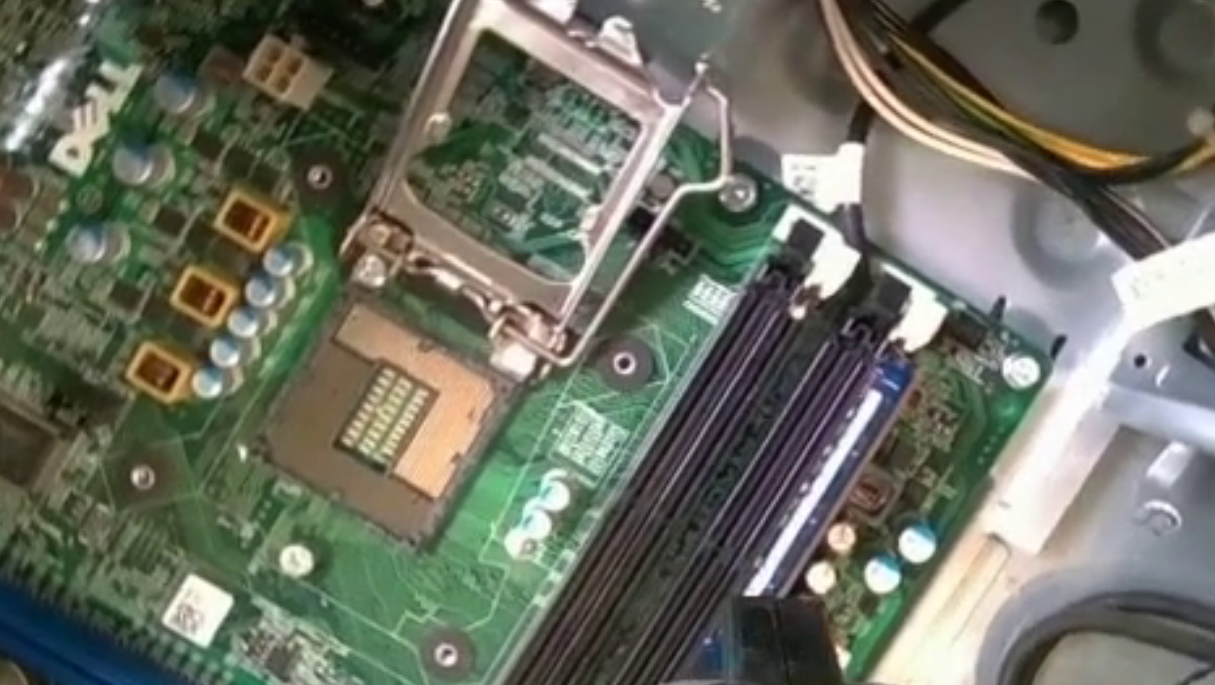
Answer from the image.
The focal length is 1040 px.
Measure the straight-line distance from the ram at pixel column 816, row 461 to the processor socket at pixel column 401, row 401. Reply in plain English.
distance from the ram to the processor socket is roughly 90mm

How wide do my fingers need to spread to hold the processor socket? Reply in plain English.
To grasp the processor socket, the gripper must open about 41mm.

the depth at the processor socket? Reply in plain English.
In camera coordinates, the processor socket has a depth of 221mm.

